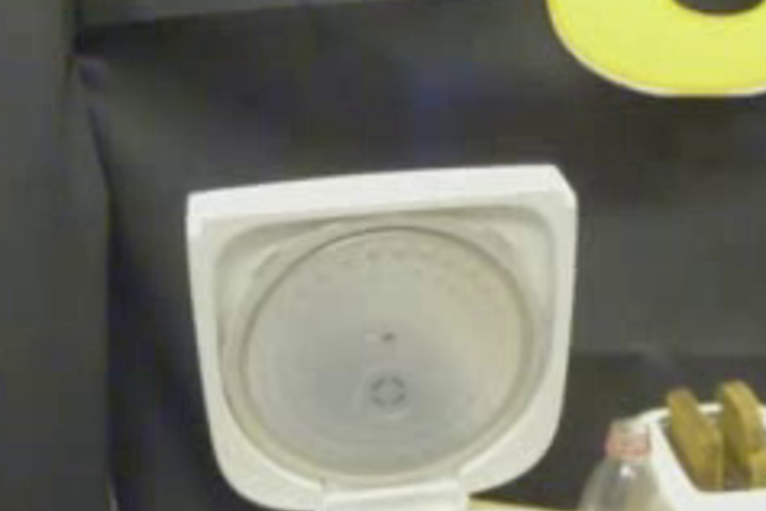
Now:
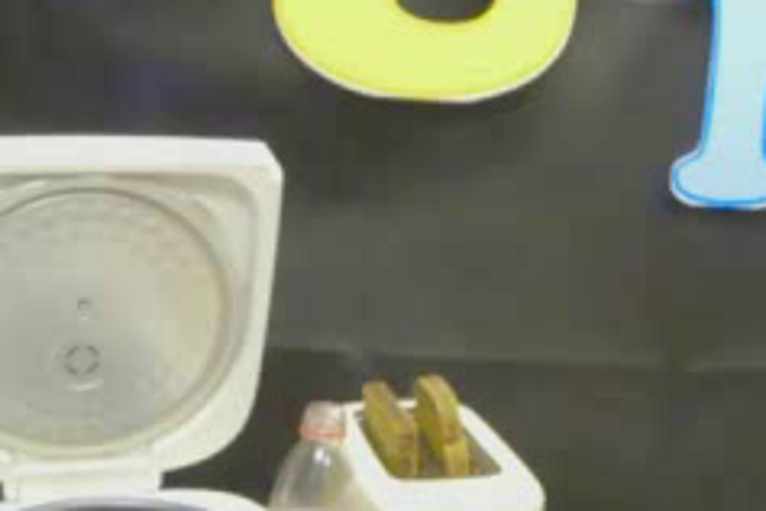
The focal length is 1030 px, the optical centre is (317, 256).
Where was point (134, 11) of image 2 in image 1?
[411, 27]
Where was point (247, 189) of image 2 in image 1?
[540, 214]
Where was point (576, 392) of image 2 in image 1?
out of view
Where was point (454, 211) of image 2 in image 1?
[752, 206]
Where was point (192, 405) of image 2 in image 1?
[499, 427]
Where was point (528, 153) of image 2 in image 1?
out of view
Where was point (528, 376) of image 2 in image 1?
out of view
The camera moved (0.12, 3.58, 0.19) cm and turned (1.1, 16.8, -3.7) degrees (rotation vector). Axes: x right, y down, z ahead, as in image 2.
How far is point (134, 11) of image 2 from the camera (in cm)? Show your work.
Match in image 1: (411, 27)
Lens distortion: too large to triangulate
Depth ≈ 104.2 cm
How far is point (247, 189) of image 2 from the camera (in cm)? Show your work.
Match in image 1: (540, 214)
Lens distortion: too large to triangulate
Depth ≈ 66.5 cm
